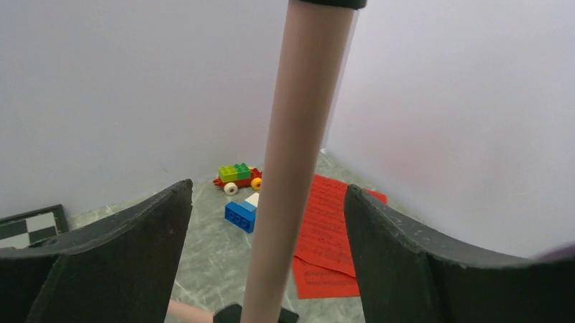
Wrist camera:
Forward gap along the gripper's pointing direction between gripper tips and the red page at pixel (322, 283)?
(a) 47.8 cm
(b) 14.0 cm
(c) 7.6 cm
(d) 25.9 cm
c
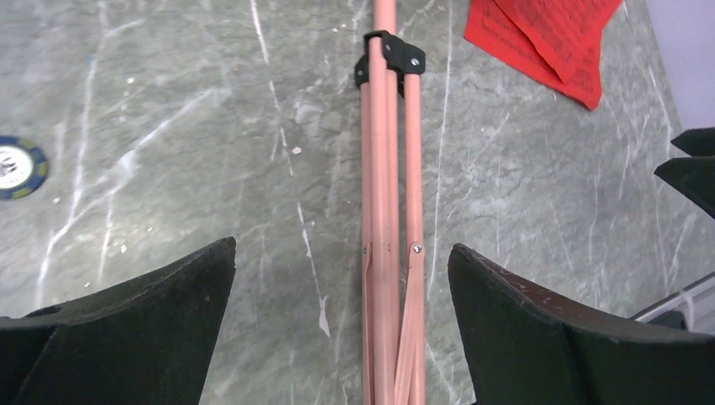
Forward gap along the gripper's pointing direction between gripper tips and the poker chip at pixel (23, 159)?
(a) 12.1 cm
(b) 26.8 cm
(c) 18.0 cm
(d) 8.1 cm
d
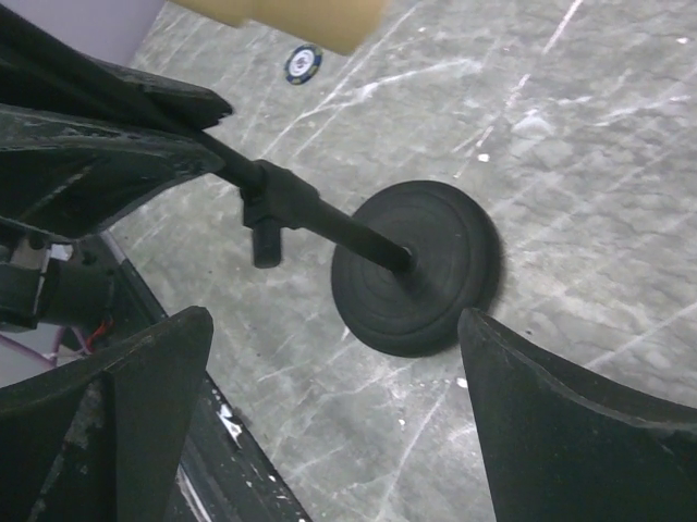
Forward gap along the gripper's pointing direction between gripper tips and the blue chip at pixel (302, 65)?
(a) 83.1 cm
(b) 51.7 cm
(c) 32.1 cm
c
